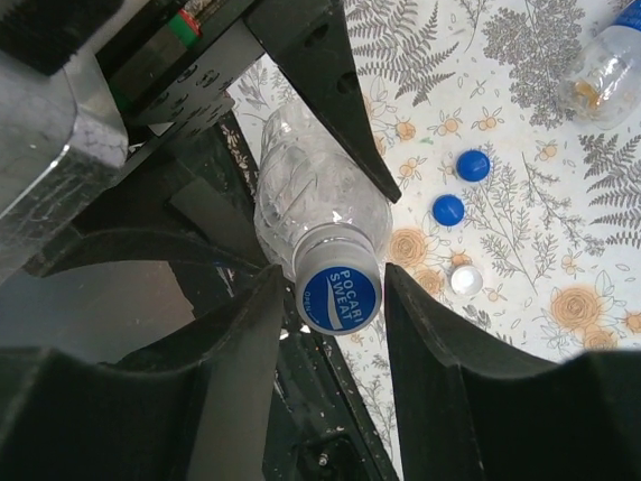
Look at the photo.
For it to be horizontally centred in the picture, the Pepsi-labelled bottle would have to travel to the left.
In image terms, the vertical direction the Pepsi-labelled bottle must move to reach the white cap at (466, 280) is down.
In distance from the camera, the Pepsi-labelled bottle compared with the blue Pocari Sweat cap at (337, 296) is farther.
The side of the image the blue Pocari Sweat cap at (337, 296) must move toward to reach the Pepsi-labelled bottle is the right.
